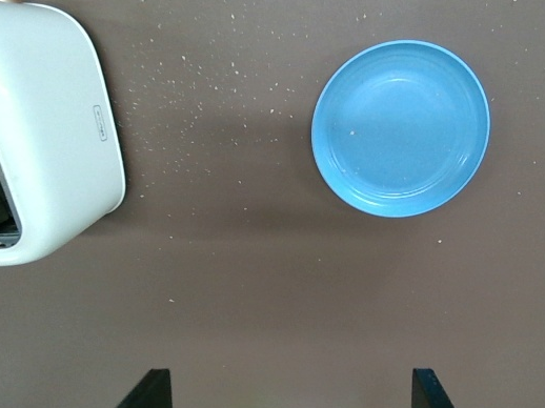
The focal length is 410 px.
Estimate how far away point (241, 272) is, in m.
0.558
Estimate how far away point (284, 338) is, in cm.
60.3
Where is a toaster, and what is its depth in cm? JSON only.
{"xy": [42, 136], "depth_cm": 34.6}
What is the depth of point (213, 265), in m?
0.554
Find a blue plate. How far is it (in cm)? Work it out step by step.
Position in the image: (400, 126)
Edges: (335, 193), (466, 63)
Size in pixels = √((466 − 335)² + (193 − 63)²) = 185 px
True size ≈ 19.8 cm
Distance = focal length × true size / size in pixels = 410 × 19.8 / 185 = 43.9 cm
